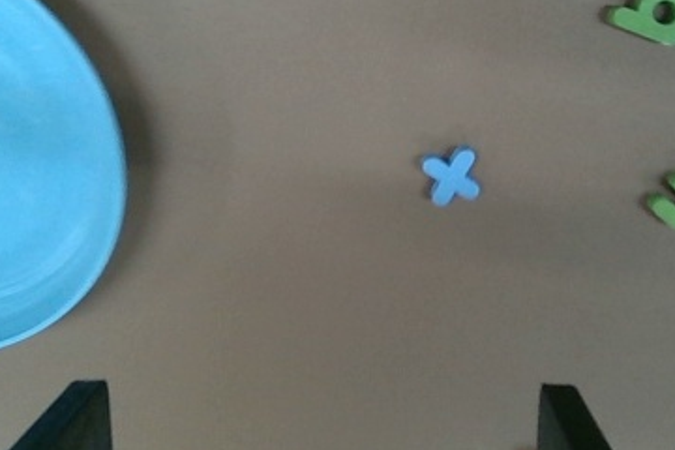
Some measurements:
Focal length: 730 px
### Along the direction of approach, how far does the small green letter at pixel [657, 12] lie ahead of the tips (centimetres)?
I'd say 16.9 cm.

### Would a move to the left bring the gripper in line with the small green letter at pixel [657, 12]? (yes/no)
no

